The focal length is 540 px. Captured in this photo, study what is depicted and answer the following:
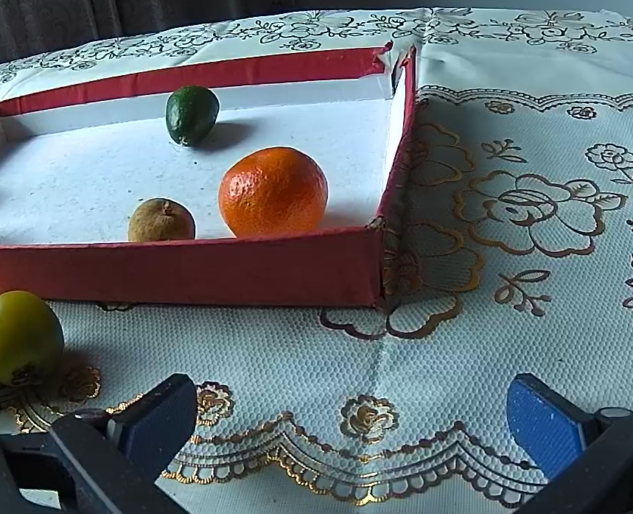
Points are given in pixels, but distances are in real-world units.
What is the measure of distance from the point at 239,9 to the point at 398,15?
0.773m

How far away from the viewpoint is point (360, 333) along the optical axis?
7.37 inches

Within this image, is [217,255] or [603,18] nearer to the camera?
[217,255]

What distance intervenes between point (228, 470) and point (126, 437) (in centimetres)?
6.6

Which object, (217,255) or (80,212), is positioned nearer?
(217,255)

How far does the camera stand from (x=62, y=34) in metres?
0.809

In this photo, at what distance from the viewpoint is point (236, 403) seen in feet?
0.556

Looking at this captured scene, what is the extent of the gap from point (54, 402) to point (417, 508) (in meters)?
0.129

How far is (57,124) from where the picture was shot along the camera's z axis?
370 millimetres

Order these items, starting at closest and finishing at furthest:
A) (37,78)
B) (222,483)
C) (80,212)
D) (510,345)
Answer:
(222,483) → (510,345) → (80,212) → (37,78)

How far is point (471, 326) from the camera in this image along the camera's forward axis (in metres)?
0.182

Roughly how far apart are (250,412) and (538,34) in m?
0.421

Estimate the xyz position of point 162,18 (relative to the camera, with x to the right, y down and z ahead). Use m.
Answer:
(-0.294, -0.445, 0.938)

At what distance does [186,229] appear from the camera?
21.8cm

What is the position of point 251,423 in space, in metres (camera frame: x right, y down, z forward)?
(-0.020, 0.051, 0.163)

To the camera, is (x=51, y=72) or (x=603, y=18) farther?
(x=51, y=72)

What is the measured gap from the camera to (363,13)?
521 millimetres

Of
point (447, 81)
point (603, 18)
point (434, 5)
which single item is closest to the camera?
point (447, 81)

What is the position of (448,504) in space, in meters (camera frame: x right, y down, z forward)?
(0.034, 0.066, 0.133)

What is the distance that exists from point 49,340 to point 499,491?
15.5cm

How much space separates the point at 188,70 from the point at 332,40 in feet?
0.555

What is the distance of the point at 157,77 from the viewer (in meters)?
0.346

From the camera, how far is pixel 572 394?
15.5 cm
